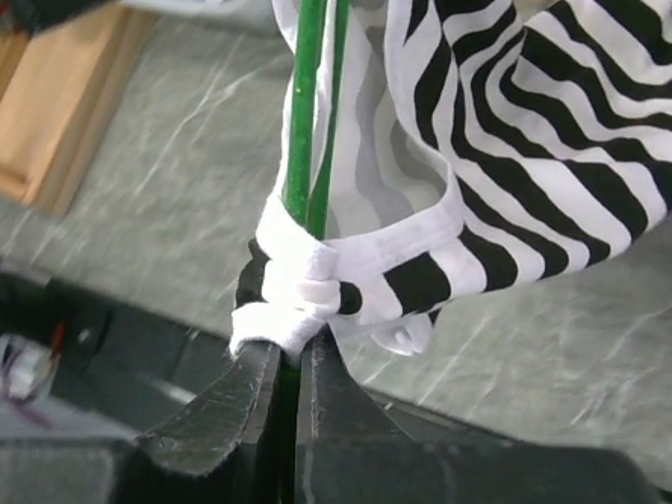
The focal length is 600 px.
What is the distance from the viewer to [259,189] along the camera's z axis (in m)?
0.62

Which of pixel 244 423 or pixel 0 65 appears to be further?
pixel 0 65

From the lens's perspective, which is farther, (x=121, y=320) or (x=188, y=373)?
(x=121, y=320)

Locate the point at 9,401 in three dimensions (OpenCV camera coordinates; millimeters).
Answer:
(-382, 176, 679)

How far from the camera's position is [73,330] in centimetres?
67.0

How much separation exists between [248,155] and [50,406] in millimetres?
361

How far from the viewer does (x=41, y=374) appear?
2.201 ft

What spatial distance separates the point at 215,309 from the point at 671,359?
406 mm

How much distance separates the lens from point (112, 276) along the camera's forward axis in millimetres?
674

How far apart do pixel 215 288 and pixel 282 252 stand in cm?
50.0

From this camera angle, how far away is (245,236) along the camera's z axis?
0.61m

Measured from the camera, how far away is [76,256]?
70.5 centimetres

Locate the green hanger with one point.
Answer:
(306, 77)

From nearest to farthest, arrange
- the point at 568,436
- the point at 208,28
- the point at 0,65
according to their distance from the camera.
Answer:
1. the point at 568,436
2. the point at 208,28
3. the point at 0,65

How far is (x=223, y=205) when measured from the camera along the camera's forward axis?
2.085ft

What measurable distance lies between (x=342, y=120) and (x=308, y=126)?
1.9 centimetres

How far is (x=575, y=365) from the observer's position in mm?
462

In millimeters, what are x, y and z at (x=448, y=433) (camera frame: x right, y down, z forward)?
(92, 148, 486)
